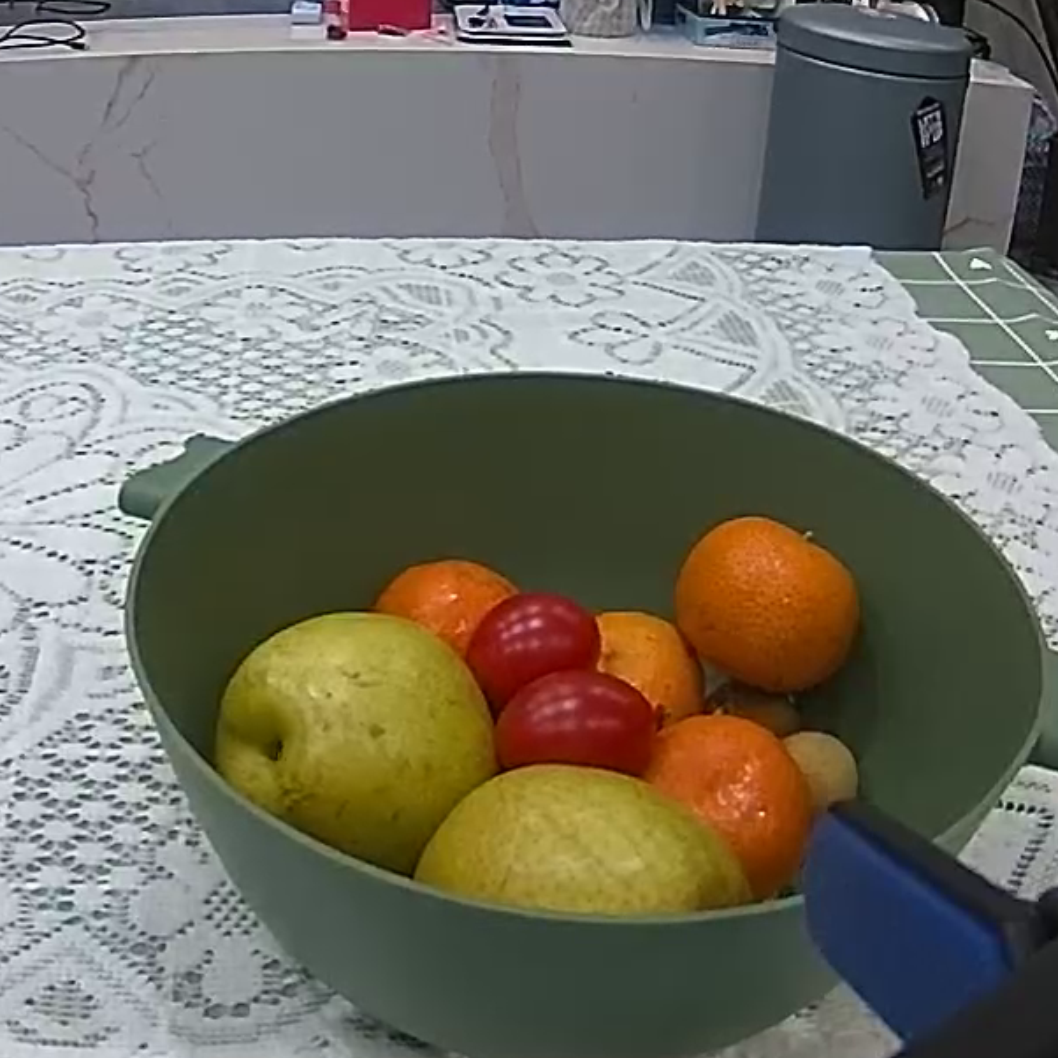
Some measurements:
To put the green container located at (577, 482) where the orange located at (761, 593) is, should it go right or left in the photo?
Right
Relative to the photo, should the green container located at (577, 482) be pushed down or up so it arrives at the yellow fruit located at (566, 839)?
Down
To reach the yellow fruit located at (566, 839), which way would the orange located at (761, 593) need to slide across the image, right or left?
Left
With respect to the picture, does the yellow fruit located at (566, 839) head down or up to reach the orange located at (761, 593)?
Up
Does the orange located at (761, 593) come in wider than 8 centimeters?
No
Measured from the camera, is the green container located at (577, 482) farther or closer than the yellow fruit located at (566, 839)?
Farther
